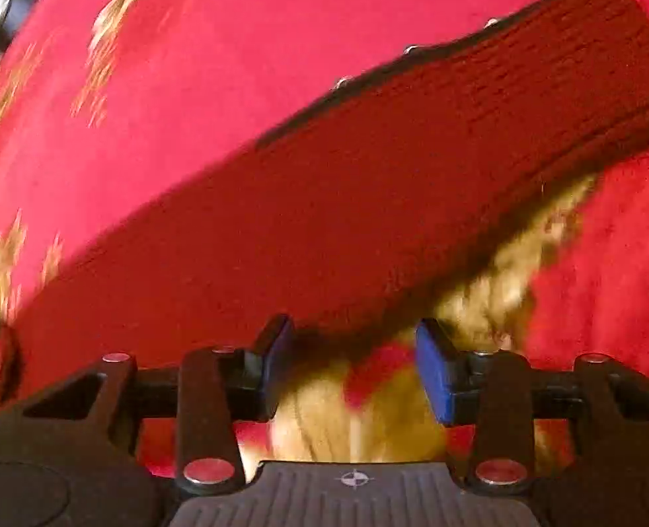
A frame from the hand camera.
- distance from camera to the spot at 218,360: 9.7 cm.
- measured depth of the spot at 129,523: 5.0 cm.
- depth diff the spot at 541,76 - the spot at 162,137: -18.7 cm.
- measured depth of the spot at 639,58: 13.9 cm.
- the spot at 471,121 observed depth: 16.6 cm.
